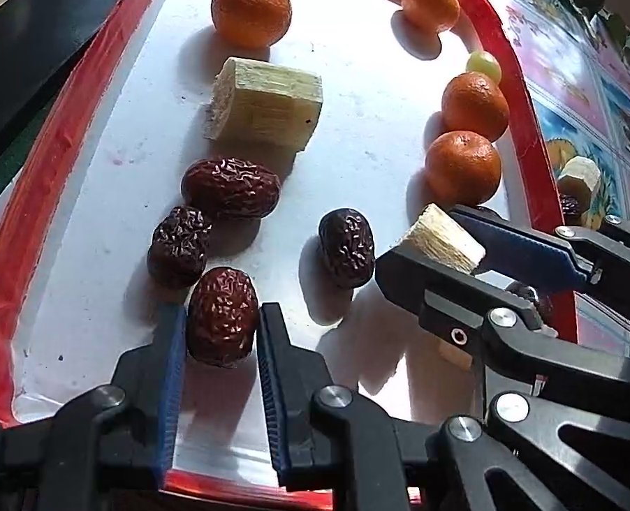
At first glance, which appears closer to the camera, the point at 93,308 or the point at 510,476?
the point at 510,476

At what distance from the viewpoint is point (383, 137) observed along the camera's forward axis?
7.42 inches

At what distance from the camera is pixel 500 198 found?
0.682 ft

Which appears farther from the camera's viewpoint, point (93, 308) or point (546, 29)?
point (546, 29)

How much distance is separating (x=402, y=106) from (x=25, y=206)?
0.172 metres

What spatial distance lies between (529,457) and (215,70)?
175 mm

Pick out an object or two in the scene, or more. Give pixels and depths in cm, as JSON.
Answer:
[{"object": "red date", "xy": [221, 315], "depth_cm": 11.6}, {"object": "red-rimmed white tray", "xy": [30, 178], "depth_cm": 9.9}, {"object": "sugarcane chunk", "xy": [268, 107], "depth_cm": 14.1}]

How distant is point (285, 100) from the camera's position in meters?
0.142

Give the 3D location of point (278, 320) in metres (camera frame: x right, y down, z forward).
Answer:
(-0.010, 0.017, 0.115)

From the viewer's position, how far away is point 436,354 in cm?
16.1

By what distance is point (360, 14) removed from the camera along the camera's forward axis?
22.0 cm

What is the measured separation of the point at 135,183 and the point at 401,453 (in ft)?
0.392

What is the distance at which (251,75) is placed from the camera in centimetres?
13.8

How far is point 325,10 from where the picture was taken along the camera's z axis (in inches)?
8.26

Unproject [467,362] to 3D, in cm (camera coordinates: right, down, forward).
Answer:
(6.2, 4.3, 16.0)

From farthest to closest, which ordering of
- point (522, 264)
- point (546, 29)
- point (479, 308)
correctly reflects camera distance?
point (546, 29) > point (522, 264) > point (479, 308)

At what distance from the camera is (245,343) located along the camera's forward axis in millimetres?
119

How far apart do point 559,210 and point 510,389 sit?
12.8 cm
